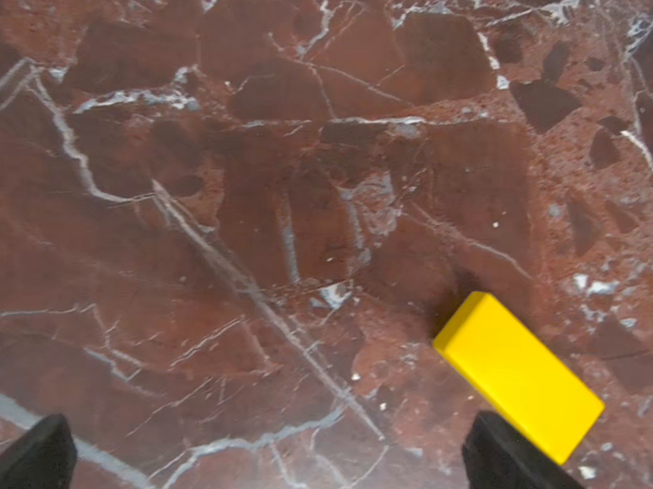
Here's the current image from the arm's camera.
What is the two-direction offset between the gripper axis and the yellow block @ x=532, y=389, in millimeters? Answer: right: 102; down: 42
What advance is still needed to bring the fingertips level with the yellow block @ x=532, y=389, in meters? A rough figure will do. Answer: 0.05
